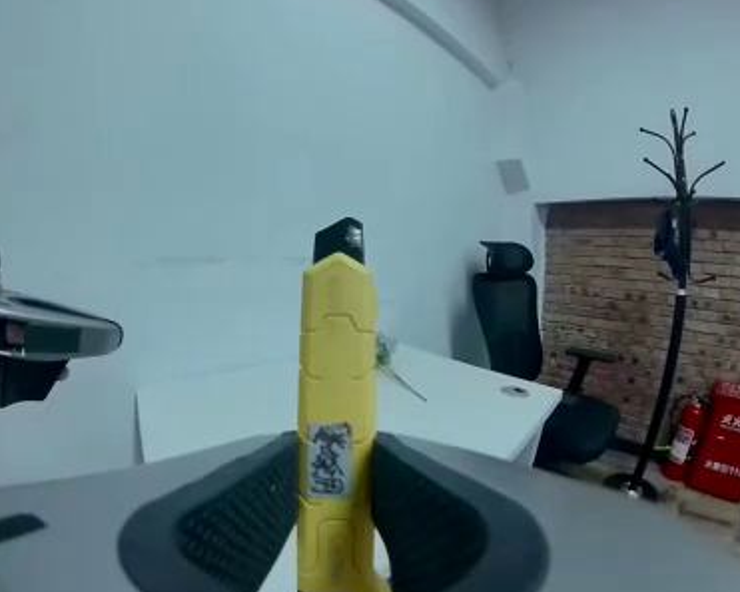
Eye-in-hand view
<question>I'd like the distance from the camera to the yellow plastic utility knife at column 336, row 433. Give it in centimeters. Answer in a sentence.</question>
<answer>The depth of the yellow plastic utility knife at column 336, row 433 is 10.5 cm.</answer>
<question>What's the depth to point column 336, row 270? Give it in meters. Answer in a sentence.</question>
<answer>The distance from the camera to point column 336, row 270 is 0.114 m.</answer>
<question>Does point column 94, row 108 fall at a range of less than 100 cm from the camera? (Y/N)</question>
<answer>Y.</answer>
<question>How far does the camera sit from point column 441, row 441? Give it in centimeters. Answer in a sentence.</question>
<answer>Point column 441, row 441 sits 50.3 cm from the camera.</answer>
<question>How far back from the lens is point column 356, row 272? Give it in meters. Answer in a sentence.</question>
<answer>Along the camera's viewing axis, point column 356, row 272 is 0.115 m out.</answer>
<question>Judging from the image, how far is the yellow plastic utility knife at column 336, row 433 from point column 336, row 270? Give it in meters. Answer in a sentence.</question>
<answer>Taking depth into account, the yellow plastic utility knife at column 336, row 433 and point column 336, row 270 are 0.061 m apart.</answer>
